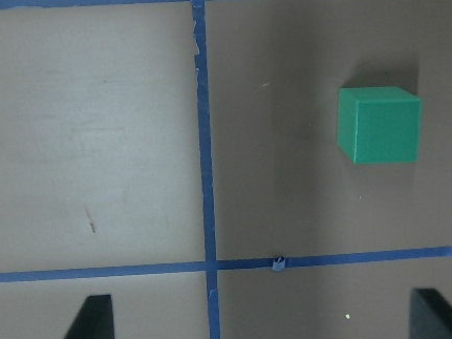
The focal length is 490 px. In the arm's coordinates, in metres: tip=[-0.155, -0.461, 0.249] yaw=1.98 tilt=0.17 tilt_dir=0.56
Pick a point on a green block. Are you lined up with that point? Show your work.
Green block: at (379, 118)
Spot straight below the gripper: (226, 114)
Gap right in the picture ~ 0.115 m
Gap up in the picture ~ 0.006 m
Picture right, in the arm's axes = (cos(yaw), sin(yaw)) = (cos(1.98), sin(1.98)) = (-0.398, 0.917)
Picture up, in the arm's axes = (-sin(yaw), cos(yaw)) = (-0.917, -0.398)
Move = gap right * picture right + gap up * picture up = 0.115 * (-0.398, 0.917) + 0.006 * (-0.917, -0.398) = (-0.051, 0.103) m
Goal = tip + move = (-0.155, -0.461) + (-0.051, 0.103) = (-0.206, -0.358) m
Distance to move = sqrt((-0.051)**2 + 0.103**2) = 0.115 m
Lined up (within 0.02 m)? 0.115 >= 0.02, so no
